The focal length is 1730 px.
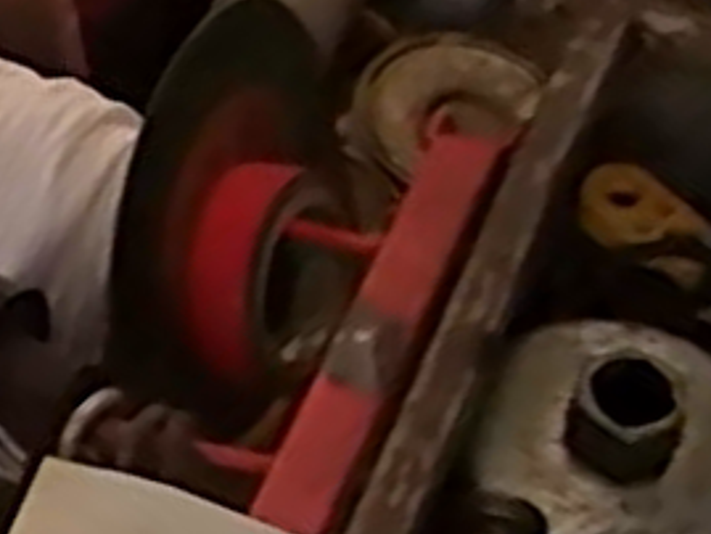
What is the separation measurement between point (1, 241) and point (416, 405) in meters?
0.12

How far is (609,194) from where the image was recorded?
42.8 cm

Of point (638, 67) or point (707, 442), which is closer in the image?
point (707, 442)

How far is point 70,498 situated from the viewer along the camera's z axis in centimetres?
29.5

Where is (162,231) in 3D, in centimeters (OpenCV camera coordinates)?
(-4.1, -0.7, 36.4)

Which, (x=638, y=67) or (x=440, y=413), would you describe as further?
(x=638, y=67)

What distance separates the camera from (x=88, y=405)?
35.6cm

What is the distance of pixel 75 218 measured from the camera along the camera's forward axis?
1.275 ft

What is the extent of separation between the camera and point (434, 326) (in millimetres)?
342

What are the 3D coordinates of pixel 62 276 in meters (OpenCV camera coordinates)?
(-0.066, 0.002, 0.392)

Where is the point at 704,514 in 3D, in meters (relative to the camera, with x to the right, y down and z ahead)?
(0.070, 0.050, 0.345)

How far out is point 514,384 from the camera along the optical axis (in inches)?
14.13

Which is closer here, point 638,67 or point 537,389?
point 537,389

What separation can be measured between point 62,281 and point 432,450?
11.5 cm

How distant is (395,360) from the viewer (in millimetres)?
345

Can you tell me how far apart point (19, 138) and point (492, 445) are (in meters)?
0.13

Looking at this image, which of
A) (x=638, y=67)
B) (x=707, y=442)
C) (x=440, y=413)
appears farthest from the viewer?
(x=638, y=67)

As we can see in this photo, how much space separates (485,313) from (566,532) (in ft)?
0.15

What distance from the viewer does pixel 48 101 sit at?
0.39 meters

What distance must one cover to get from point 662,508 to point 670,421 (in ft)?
0.06

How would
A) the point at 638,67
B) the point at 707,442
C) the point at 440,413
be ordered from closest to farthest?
the point at 440,413
the point at 707,442
the point at 638,67

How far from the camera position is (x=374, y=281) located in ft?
1.15
